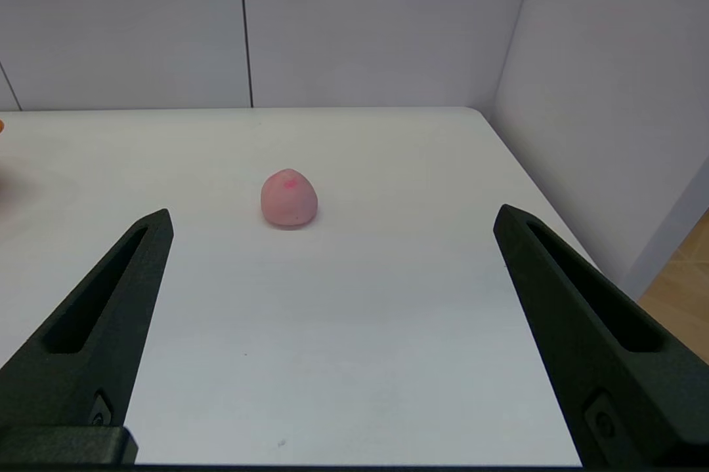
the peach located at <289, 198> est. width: 5.6cm
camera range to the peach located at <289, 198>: 40.4cm
